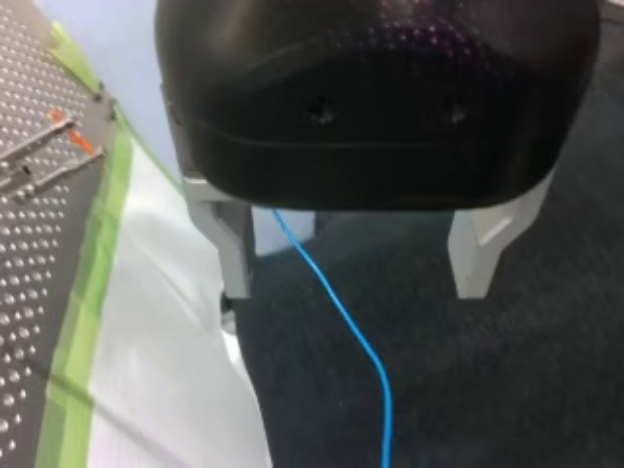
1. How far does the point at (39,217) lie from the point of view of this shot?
about 54.2 cm
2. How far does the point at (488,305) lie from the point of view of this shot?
about 80.5 cm
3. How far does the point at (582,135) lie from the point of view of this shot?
about 84.9 cm
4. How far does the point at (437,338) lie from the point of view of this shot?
about 81.0 cm
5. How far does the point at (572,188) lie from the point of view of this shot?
about 82.3 cm
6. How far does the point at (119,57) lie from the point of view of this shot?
about 88.5 cm
